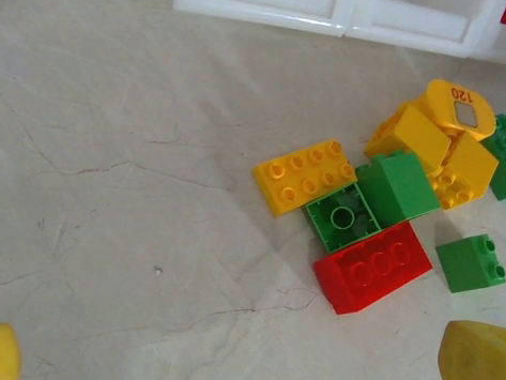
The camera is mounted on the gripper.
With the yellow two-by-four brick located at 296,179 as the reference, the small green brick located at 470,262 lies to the right in the picture.
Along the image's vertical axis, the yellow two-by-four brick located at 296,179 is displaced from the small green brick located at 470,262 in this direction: up.
